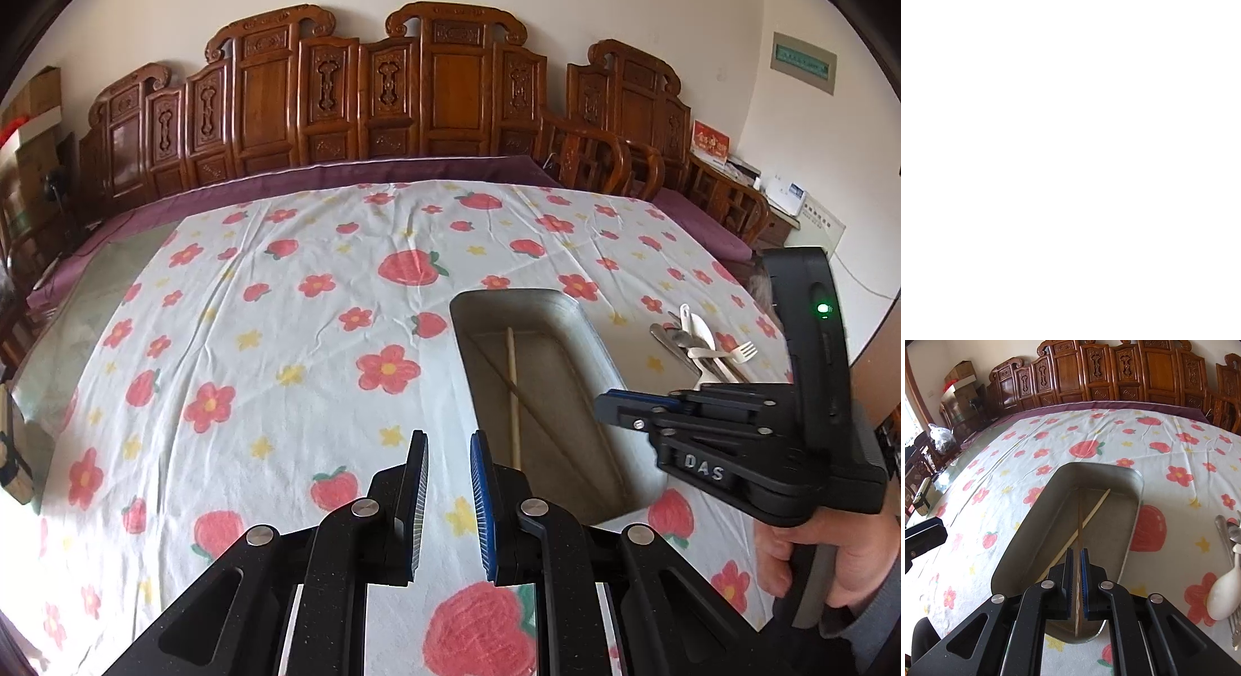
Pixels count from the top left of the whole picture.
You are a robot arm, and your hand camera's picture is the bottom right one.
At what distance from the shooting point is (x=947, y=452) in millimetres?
1228

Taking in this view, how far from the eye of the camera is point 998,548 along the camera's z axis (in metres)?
0.229

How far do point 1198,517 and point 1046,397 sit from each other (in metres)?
1.438

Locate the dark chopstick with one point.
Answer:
(1080, 526)

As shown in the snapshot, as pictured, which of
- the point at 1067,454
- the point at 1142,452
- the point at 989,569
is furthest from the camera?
the point at 1067,454

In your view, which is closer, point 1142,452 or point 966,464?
point 1142,452

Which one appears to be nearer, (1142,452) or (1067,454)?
(1142,452)

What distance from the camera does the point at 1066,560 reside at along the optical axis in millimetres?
104

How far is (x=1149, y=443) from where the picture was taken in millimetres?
314

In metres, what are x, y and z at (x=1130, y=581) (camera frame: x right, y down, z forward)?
(0.065, 0.083, 0.158)

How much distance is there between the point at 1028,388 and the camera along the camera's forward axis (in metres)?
1.133

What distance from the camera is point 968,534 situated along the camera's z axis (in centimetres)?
26.5

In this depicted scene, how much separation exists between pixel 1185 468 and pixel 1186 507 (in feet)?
0.332

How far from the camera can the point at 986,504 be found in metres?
0.307

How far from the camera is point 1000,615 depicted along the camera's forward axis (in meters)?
0.055

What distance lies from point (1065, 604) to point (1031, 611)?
0.69 inches

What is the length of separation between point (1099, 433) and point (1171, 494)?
0.252 m

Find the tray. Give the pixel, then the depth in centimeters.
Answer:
(1137, 485), 19.7 centimeters

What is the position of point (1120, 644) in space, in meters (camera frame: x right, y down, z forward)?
(0.017, 0.050, 0.041)
